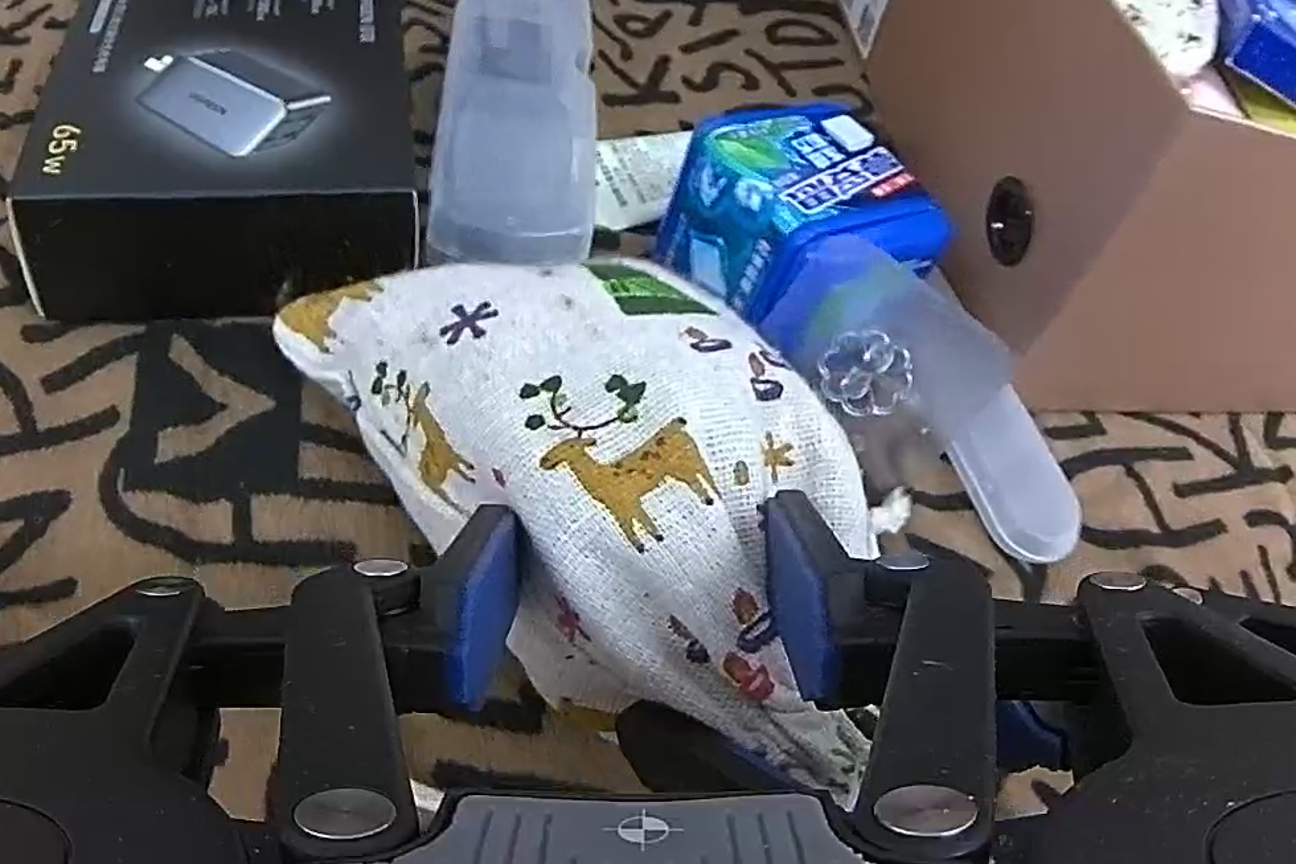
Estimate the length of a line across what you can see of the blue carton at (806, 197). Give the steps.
Physical span: about 7.1 cm
Edges: (655, 242), (904, 169)
Apparent span = sqrt((904 - 655)^2 + (242 - 169)^2) = 259 px
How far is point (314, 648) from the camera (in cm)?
8.2
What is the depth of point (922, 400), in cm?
25.1
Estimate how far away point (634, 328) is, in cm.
16.4
